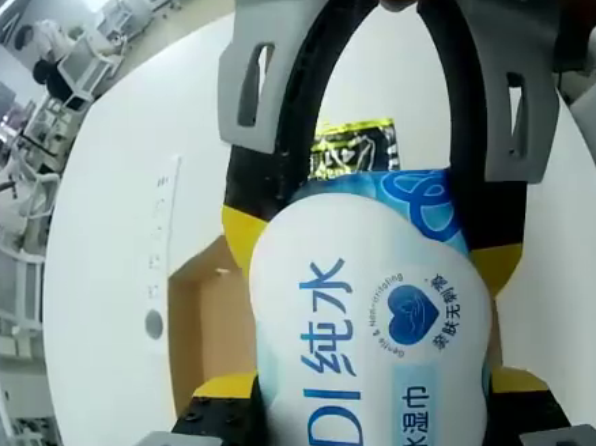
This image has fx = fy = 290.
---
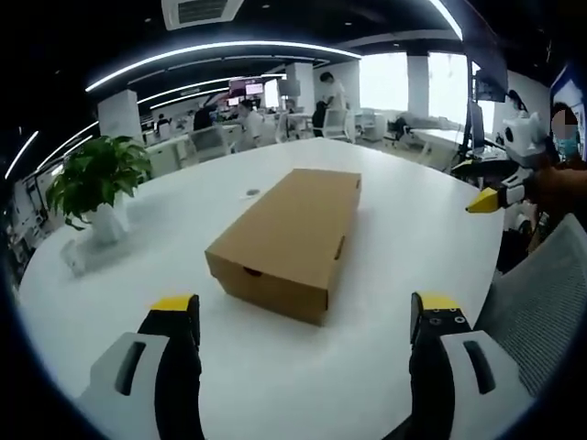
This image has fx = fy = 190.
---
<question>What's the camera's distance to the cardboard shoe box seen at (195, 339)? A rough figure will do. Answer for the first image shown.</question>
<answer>29 centimetres.</answer>
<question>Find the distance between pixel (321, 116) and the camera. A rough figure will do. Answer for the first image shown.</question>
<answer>35 centimetres.</answer>
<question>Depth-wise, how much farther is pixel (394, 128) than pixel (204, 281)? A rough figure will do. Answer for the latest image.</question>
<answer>368 centimetres.</answer>
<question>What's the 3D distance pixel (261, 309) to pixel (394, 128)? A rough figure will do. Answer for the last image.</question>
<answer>487 centimetres.</answer>
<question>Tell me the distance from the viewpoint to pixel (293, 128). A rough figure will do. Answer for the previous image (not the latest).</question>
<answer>9 centimetres.</answer>
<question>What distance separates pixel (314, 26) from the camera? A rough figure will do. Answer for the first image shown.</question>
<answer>7 centimetres.</answer>
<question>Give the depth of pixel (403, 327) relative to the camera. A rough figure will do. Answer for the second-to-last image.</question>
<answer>7 centimetres.</answer>
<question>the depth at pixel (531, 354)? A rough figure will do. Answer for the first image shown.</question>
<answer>18 centimetres.</answer>
